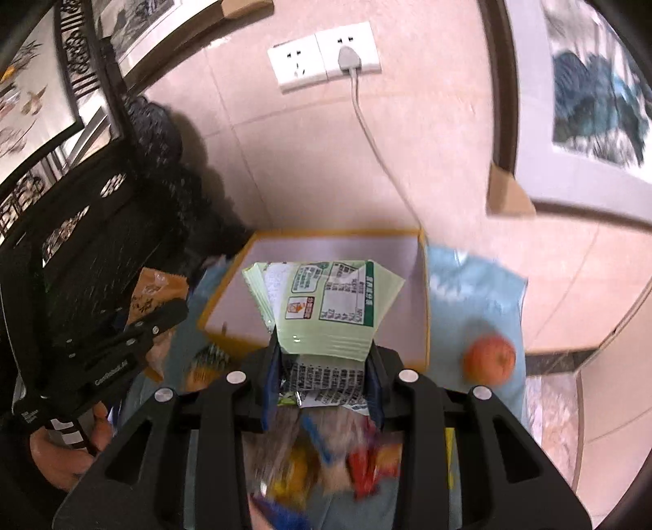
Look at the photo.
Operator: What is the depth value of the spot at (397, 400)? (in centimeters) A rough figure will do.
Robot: Looks like 7 centimeters.
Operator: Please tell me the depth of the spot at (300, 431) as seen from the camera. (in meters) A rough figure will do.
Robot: It's about 0.27 meters away.
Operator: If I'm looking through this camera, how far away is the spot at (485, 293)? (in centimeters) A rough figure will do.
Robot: Maybe 38 centimeters.
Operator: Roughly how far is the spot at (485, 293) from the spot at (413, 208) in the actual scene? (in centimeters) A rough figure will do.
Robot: I'd say 21 centimeters.
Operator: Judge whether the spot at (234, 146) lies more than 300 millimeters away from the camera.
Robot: Yes
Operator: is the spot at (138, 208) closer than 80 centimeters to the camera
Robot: Yes
